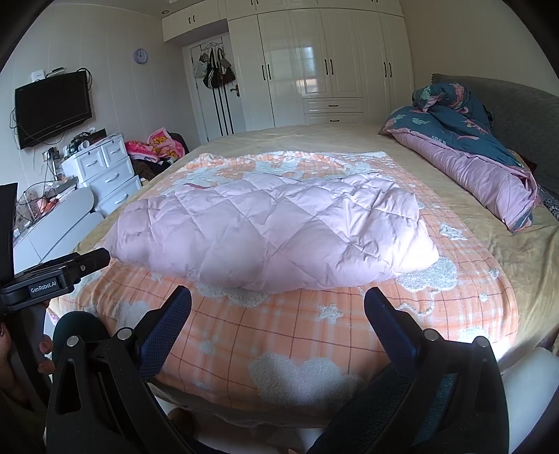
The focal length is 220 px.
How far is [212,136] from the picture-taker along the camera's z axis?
10.830 ft

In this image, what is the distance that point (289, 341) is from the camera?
0.249 m

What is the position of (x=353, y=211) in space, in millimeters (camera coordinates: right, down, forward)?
(112, -26, 303)

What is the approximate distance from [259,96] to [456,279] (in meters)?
2.847

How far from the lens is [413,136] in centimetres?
84.1

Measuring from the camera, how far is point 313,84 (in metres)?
2.232

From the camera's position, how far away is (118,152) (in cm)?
131.9

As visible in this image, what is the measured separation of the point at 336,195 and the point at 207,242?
21.7 cm

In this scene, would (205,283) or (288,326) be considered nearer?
(288,326)

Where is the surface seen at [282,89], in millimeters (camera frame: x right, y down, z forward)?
(53, -1776, 2318)

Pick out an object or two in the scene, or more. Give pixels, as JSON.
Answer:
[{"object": "grey headboard", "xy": [507, 101]}, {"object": "wall TV", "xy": [52, 108]}]

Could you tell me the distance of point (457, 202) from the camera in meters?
0.451

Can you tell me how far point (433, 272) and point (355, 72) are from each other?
9.193ft

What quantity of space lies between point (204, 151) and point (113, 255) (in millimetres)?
1165

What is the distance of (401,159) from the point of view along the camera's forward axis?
791 millimetres

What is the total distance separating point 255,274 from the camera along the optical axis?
273 mm

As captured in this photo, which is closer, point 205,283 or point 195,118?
point 205,283

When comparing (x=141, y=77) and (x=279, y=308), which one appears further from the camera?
(x=141, y=77)
